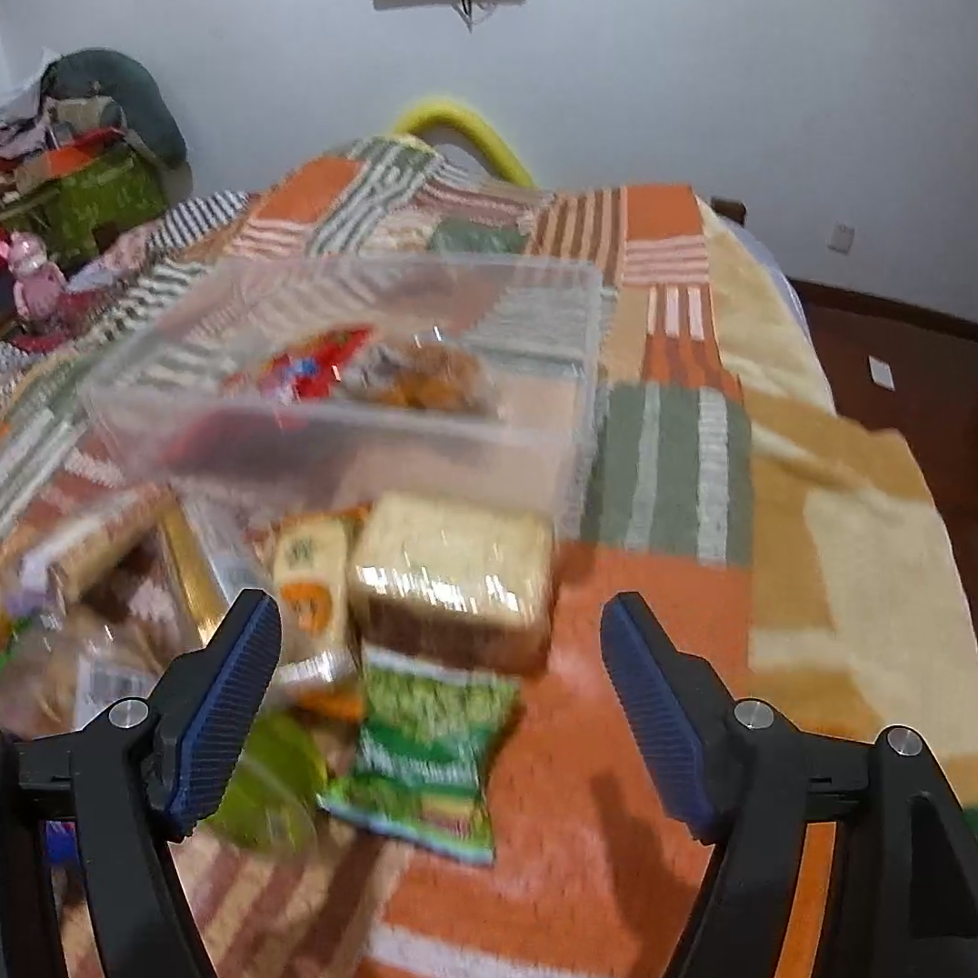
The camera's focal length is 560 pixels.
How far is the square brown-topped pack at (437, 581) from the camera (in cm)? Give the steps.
Actual size ≈ 7.8 cm
Edges: (348, 568), (553, 600)
Size in pixels = √((553 - 348)² + (600 - 568)²) = 207 px
Distance from the camera = focal length × actual size / size in pixels = 560 × 7.8 / 207 = 21.1 cm
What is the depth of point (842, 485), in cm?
25.4
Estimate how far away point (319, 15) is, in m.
1.195
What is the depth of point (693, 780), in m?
0.064
